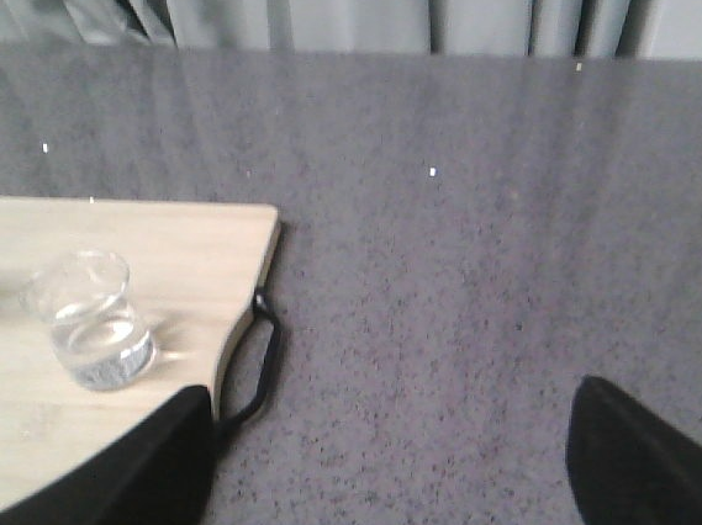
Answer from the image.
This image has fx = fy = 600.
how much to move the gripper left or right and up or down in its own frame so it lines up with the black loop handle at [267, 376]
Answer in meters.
Aligning the claw with the black loop handle at [267, 376] in the tool frame takes 0.071 meters to the left and 0.106 meters down.
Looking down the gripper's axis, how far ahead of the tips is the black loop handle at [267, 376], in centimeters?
Still 19.2 centimeters.
